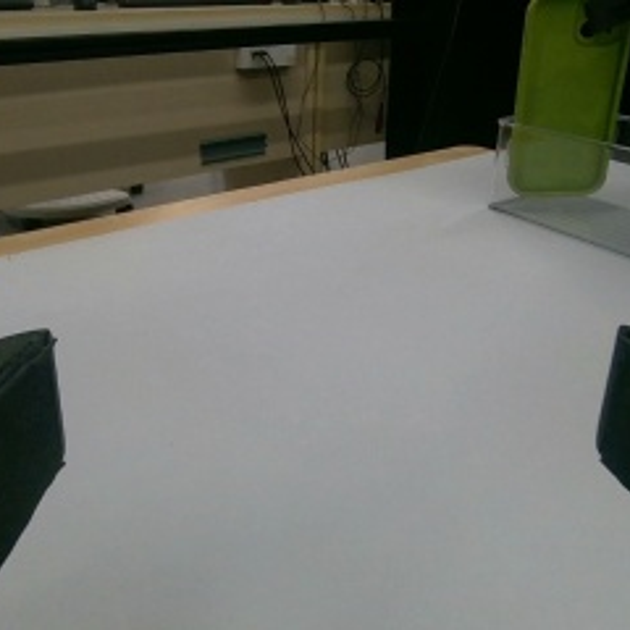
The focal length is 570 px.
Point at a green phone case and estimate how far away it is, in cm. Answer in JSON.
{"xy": [576, 61], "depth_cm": 43.8}
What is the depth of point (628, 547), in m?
0.193
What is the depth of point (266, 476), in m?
0.226
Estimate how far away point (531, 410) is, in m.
0.256
